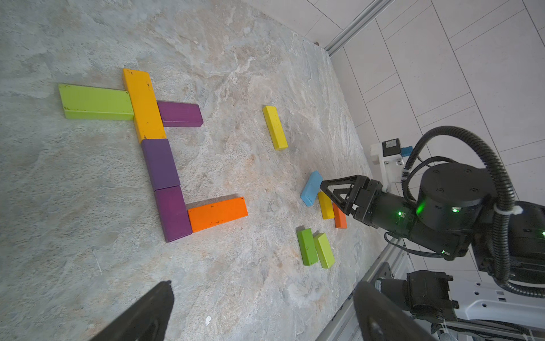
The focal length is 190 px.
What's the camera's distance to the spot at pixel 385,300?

77 mm.

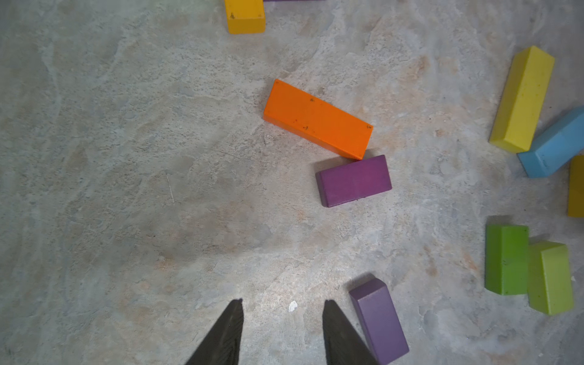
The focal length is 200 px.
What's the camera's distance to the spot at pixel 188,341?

161 mm.

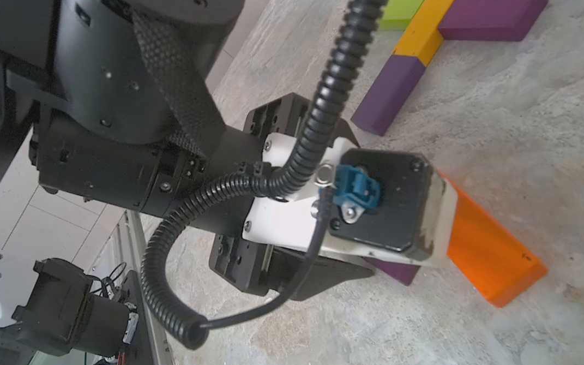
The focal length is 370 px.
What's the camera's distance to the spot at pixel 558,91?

230 mm.

